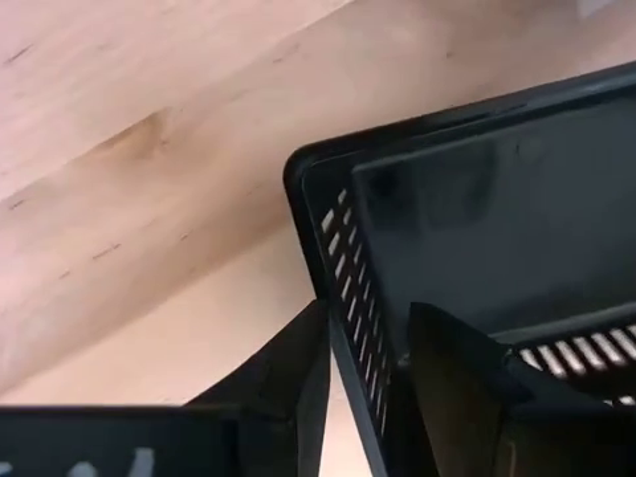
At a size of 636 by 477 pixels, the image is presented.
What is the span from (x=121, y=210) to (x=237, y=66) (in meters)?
0.056

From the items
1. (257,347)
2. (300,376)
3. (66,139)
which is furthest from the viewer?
(257,347)

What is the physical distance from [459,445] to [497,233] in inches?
4.33

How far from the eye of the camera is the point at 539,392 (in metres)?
0.062

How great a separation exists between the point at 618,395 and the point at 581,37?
0.445ft

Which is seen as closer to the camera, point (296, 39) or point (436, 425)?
point (436, 425)

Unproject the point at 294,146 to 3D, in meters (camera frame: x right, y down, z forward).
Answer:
(-0.007, -0.030, 0.142)

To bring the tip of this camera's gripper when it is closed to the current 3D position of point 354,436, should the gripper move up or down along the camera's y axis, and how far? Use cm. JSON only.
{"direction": "down", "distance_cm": 6.2}

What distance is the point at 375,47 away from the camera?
14.2 centimetres

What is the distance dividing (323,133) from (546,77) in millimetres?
91

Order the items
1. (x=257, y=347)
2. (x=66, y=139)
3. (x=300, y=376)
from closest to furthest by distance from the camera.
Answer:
(x=300, y=376) < (x=66, y=139) < (x=257, y=347)

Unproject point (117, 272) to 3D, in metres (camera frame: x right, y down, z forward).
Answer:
(-0.062, 0.011, 0.137)

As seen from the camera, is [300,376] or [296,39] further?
[296,39]

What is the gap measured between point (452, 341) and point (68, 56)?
12.2 centimetres

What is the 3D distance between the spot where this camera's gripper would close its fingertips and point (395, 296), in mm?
63

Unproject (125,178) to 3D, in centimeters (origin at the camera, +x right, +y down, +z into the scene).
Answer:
(-5.7, -1.8, 13.1)

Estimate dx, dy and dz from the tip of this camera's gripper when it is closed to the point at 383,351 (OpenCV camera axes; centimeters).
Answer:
(1.0, 2.3, 5.2)

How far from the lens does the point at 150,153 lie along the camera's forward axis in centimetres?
13.1

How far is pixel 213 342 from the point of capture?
151 mm

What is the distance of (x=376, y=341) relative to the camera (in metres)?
0.155

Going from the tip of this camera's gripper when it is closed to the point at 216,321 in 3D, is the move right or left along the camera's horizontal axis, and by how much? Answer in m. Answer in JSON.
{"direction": "left", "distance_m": 0.049}

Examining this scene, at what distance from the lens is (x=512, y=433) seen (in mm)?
58

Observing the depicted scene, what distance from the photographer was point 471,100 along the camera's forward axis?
15.5 cm

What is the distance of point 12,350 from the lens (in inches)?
5.28

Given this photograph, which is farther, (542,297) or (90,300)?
(542,297)

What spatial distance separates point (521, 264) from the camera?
171mm

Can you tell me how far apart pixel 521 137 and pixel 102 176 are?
143 mm
